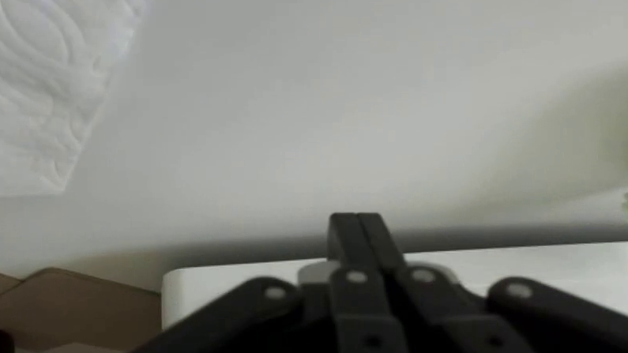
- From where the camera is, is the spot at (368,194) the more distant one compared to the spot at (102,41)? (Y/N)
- Y
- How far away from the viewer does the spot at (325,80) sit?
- It's 0.184 m away.
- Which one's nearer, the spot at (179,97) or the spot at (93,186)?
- I'd say the spot at (179,97).
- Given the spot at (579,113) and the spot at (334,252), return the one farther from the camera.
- The spot at (579,113) is the farther one.
